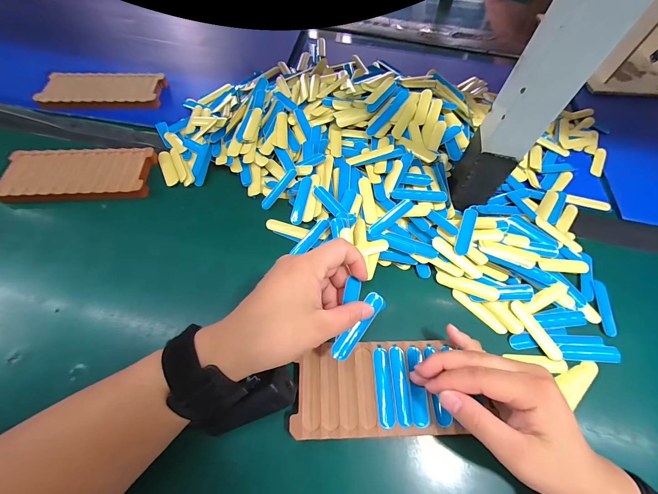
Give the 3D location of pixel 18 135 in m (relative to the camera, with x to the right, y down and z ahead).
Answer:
(-0.446, -0.160, 0.400)

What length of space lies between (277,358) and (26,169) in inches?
16.57

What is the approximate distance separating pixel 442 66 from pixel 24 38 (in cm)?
84.5

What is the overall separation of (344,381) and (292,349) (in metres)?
0.088

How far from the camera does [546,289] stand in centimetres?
29.8

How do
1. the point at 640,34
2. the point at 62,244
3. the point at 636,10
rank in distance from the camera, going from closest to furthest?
the point at 636,10, the point at 62,244, the point at 640,34

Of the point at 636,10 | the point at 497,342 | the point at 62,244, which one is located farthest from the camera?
the point at 62,244

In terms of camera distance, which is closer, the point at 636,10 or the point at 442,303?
the point at 636,10

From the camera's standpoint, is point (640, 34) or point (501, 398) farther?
point (640, 34)

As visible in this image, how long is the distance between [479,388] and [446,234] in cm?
16.4

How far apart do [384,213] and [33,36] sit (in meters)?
0.829

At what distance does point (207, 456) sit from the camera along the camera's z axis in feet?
0.700

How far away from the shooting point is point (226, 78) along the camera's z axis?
484mm

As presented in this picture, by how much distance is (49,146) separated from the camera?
1.221 feet

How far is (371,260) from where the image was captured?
0.303 meters

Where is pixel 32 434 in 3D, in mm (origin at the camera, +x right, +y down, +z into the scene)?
(-170, 108, 160)

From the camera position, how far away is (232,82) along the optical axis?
481 mm

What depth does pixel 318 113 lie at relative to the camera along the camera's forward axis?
0.389 m

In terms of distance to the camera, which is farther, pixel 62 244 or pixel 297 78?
pixel 297 78

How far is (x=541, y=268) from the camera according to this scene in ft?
1.002

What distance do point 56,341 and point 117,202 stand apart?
164mm

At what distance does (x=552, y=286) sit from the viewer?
299mm

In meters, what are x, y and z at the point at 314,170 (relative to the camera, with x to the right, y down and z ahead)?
(-0.018, -0.098, 0.355)
